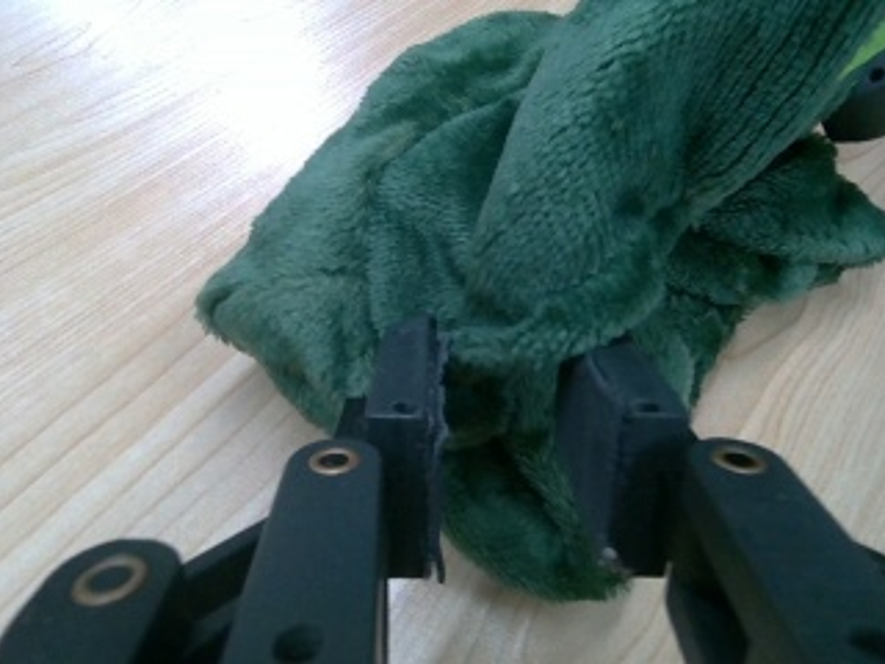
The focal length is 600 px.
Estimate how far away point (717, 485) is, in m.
0.065
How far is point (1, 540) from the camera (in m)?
0.138
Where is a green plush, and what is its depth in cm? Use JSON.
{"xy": [573, 189], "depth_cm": 8.6}
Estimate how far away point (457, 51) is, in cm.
15.8
